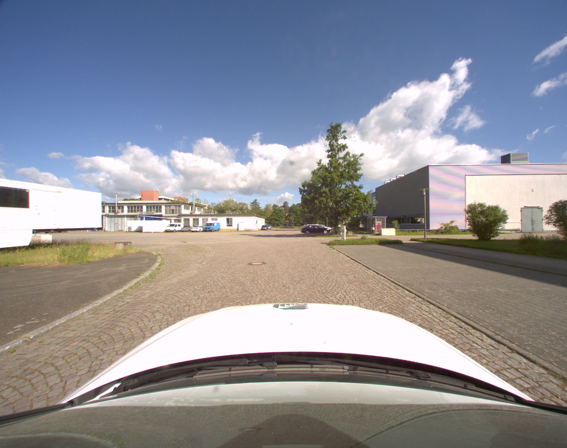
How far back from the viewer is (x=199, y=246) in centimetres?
1672

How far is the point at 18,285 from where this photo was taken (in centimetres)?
545

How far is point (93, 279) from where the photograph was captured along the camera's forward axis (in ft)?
19.6

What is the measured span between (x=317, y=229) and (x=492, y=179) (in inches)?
908

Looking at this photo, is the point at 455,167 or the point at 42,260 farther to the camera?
the point at 455,167

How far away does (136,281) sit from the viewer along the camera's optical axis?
5.73 m

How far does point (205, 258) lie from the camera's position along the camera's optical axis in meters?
10.4

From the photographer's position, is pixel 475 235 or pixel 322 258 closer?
pixel 322 258

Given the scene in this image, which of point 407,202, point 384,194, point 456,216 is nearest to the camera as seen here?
point 456,216

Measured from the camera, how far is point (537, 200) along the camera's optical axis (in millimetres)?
26499

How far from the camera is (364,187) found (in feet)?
86.1

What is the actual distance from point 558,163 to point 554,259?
3150cm

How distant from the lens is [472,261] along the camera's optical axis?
312 inches

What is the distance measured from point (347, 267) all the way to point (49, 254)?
14056 millimetres

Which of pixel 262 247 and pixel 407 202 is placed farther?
pixel 407 202

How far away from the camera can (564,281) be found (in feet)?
16.9

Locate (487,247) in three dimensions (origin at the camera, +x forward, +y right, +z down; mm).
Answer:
(11107, 10485, 1303)

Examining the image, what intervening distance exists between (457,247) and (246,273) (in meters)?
12.8

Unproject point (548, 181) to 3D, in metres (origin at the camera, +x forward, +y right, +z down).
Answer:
(26.51, 32.65, -5.12)

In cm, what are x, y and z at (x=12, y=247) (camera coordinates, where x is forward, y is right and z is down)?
(1050, -1359, 120)

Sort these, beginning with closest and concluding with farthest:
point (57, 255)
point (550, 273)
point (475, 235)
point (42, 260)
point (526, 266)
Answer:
1. point (550, 273)
2. point (526, 266)
3. point (42, 260)
4. point (57, 255)
5. point (475, 235)

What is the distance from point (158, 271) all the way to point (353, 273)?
659 cm

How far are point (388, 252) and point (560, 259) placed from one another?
19.1 ft
